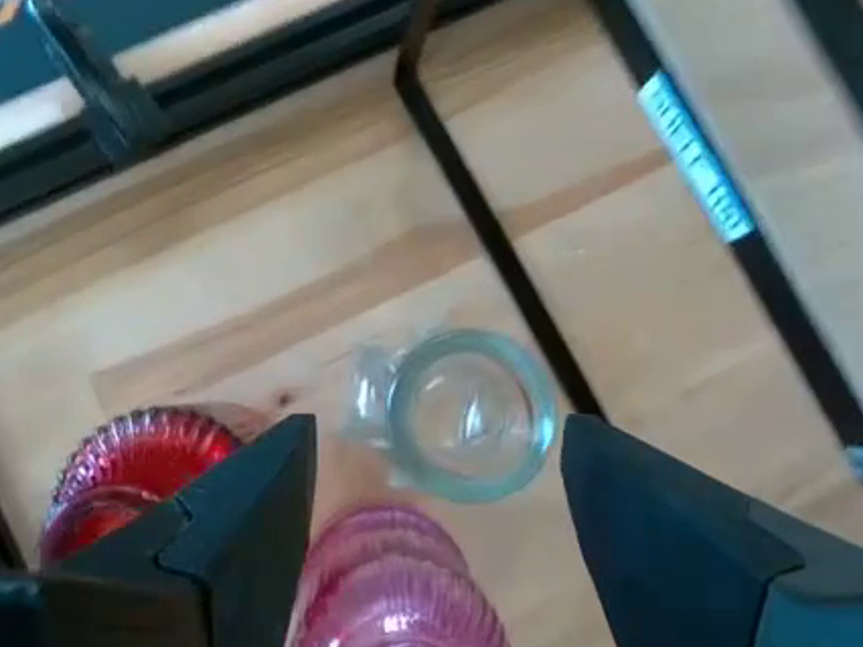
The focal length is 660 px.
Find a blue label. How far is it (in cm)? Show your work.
Pixel: (665, 110)
Edge pixels: (647, 81), (741, 235)
Size in pixels = sqrt((741 - 647)^2 + (235 - 81)^2) = 180 px
Actual size ≈ 3.6 cm
Depth = focal length * actual size / size in pixels = 660 * 3.6 / 180 = 13.2 cm
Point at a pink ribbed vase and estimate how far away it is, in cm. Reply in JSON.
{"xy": [400, 629], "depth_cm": 15.9}
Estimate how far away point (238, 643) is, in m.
0.07
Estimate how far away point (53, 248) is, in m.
0.26
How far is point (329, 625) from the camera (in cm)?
16.4
